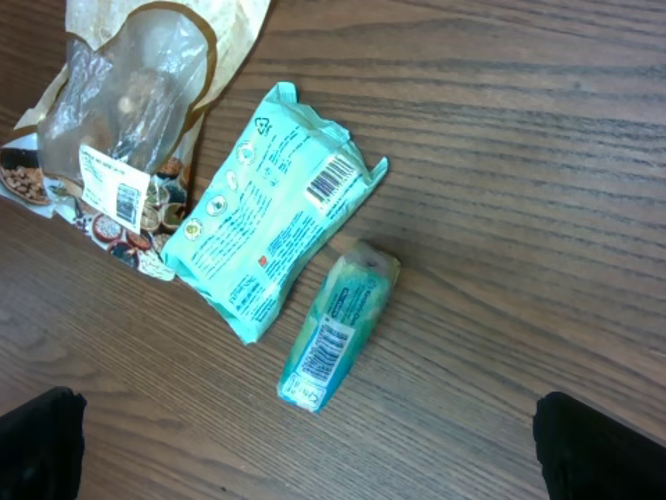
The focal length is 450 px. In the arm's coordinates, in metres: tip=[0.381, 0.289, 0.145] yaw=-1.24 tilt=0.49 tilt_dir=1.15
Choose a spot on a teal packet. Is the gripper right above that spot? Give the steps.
Teal packet: at (292, 182)
Spot straight below the gripper: (427, 288)
Gap right in the picture ≈ -0.066 m
Gap up in the picture ≈ 0.054 m
Picture right, in the arm's axes = (cos(yaw), sin(yaw)) = (cos(-1.24), sin(-1.24)) = (0.325, -0.946)
Picture up, in the arm's axes = (-sin(yaw), cos(yaw)) = (0.946, 0.325)
Move = gap right · picture right + gap up · picture up = -0.066 · (0.325, -0.946) + 0.054 · (0.946, 0.325) = (0.030, 0.080) m
New position = tip + move = (0.381, 0.289) + (0.030, 0.080) = (0.411, 0.369) m
Distance to move = √(0.030² + 0.080²) = 0.085 m
Lined up (within 0.02 m)? 0.085 ≥ 0.02, so no
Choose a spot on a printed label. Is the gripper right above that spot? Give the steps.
Printed label: at (117, 182)
Spot straight below the gripper: (427, 288)
Gap right in the picture ≈ -0.175 m
Gap up in the picture ≈ 0.055 m
Picture right, in the arm's axes = (cos(yaw), sin(yaw)) = (cos(-1.24), sin(-1.24)) = (0.325, -0.946)
Picture up, in the arm's axes = (-sin(yaw), cos(yaw)) = (0.946, 0.325)
Move = gap right · picture right + gap up · picture up = -0.175 · (0.325, -0.946) + 0.055 · (0.946, 0.325) = (-0.005, 0.183) m
New position = tip + move = (0.381, 0.289) + (-0.005, 0.183) = (0.376, 0.472) m
Distance to move = √((-0.005)² + 0.183²) = 0.183 m
Lined up (within 0.02 m)? 0.183 ≥ 0.02, so no
